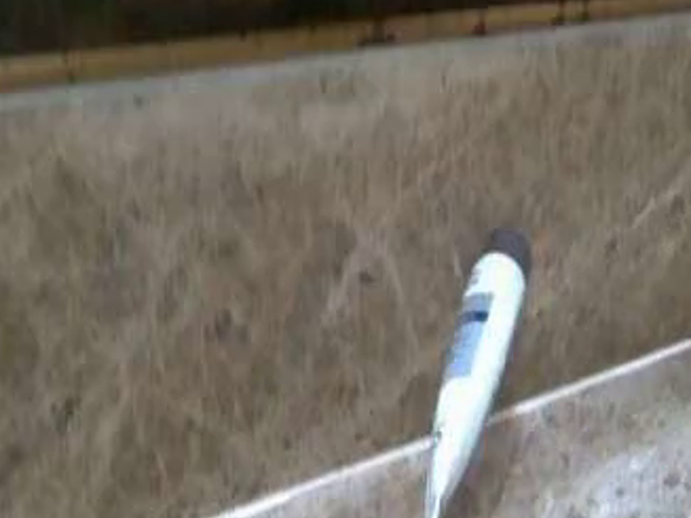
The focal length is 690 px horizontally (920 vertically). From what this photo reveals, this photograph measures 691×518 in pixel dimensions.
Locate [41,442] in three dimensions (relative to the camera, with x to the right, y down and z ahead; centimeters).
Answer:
(-9.7, 4.5, 22.5)

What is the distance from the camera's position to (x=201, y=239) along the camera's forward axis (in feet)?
0.768

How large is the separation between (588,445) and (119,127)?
196 millimetres

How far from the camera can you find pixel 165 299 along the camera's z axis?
233 millimetres

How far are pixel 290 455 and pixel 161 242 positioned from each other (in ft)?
0.251

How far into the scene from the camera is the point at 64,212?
0.716 ft

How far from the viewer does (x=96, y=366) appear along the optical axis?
22.8 centimetres

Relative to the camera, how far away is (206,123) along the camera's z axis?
0.229 metres

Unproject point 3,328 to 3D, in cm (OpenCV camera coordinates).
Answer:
(-10.4, 1.6, 21.7)

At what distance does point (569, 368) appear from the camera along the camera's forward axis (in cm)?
30.5

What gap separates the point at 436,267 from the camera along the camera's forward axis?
0.887ft

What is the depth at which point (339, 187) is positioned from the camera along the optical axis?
0.816 ft

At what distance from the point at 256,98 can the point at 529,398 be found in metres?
0.155

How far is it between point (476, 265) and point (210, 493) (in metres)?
0.121

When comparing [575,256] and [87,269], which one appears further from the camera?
[575,256]

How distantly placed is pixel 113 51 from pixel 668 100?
0.228 m

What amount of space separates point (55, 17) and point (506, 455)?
0.194 meters

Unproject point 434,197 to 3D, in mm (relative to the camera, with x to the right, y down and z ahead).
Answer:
(34, -17, 264)

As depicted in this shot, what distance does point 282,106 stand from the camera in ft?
0.778
